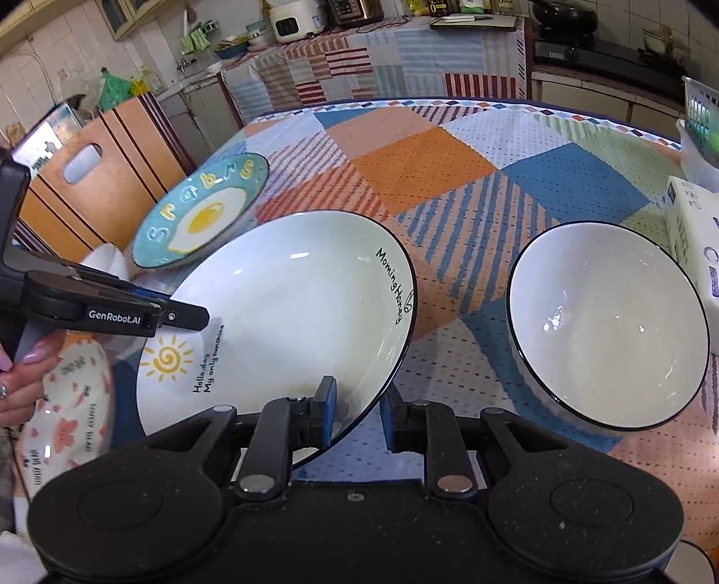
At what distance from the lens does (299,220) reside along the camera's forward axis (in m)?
0.22

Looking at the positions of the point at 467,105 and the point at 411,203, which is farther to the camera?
the point at 467,105

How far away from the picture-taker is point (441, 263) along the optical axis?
0.24 meters

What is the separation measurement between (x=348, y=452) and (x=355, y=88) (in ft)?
4.33

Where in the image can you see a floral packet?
(67, 404)

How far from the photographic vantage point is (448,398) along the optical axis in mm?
184

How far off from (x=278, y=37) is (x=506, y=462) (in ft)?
5.63

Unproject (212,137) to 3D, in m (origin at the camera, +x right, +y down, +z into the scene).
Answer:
(-0.812, -1.007, 1.614)

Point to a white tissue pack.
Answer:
(693, 224)

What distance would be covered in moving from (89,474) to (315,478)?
0.15 m

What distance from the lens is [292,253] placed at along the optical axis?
0.739ft

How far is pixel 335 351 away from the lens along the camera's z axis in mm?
179

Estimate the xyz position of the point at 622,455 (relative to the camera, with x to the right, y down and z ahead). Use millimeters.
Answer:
(150, 80, 130)

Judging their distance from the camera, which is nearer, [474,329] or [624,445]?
[624,445]

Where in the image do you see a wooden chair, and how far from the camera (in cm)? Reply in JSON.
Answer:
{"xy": [98, 170], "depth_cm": 47.8}

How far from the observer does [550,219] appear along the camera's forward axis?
0.23 meters

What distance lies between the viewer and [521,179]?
0.27 m

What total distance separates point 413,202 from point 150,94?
0.62m

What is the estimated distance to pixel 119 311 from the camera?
5.86 inches

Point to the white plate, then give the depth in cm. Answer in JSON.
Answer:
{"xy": [286, 305], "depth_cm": 21.0}

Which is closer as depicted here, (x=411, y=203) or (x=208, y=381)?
(x=208, y=381)
